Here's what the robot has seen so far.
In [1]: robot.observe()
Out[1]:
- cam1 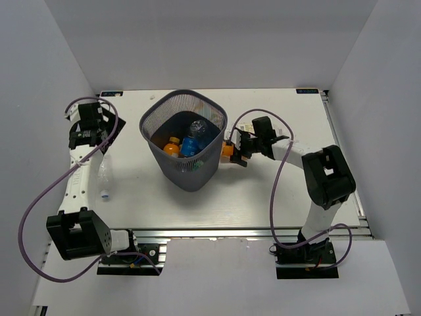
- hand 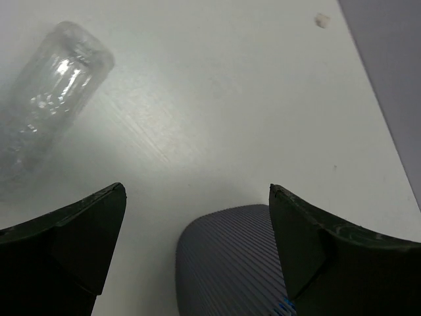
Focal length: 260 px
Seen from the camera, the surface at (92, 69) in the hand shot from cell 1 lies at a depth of 12 inches.
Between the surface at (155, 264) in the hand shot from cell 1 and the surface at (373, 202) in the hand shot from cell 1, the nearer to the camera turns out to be the surface at (155, 264) in the hand shot from cell 1.
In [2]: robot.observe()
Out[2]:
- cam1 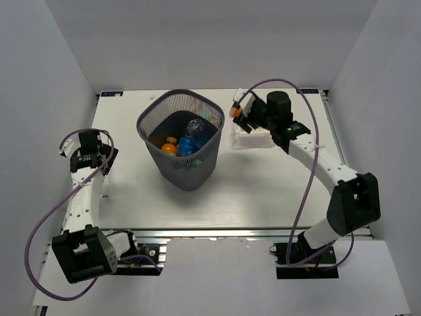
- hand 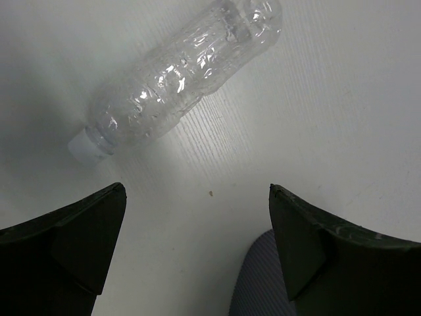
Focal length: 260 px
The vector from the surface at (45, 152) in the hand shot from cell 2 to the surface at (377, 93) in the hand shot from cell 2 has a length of 16 inches.
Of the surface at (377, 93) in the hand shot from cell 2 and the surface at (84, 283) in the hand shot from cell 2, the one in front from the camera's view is the surface at (84, 283) in the hand shot from cell 2.
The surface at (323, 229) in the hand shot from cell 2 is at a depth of 3 inches.
